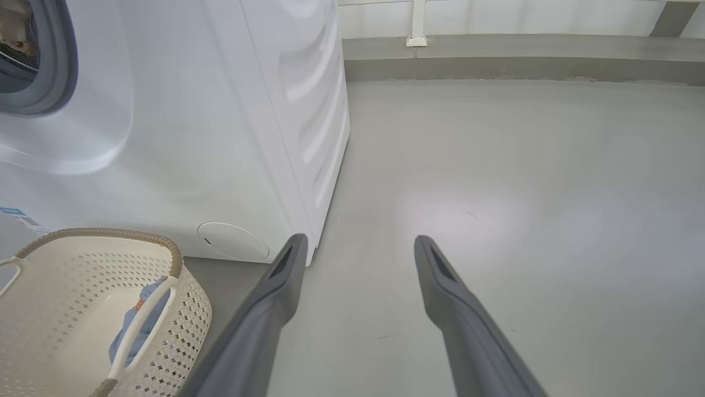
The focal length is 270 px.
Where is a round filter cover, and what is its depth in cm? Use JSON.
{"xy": [234, 241], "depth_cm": 39.1}
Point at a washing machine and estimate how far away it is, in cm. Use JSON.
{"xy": [209, 137], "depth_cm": 25.2}
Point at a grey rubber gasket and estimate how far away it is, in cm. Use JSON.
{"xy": [57, 82], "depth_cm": 24.8}
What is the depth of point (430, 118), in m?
0.72
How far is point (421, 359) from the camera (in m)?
0.34
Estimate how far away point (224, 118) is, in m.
0.23
